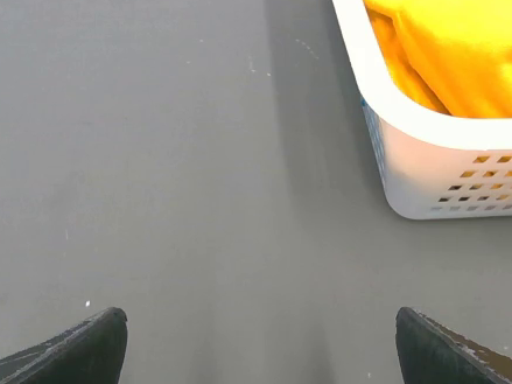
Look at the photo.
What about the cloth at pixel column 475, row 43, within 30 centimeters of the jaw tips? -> yep
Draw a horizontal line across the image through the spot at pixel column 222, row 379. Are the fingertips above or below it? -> above
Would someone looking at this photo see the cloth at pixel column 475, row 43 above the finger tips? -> yep
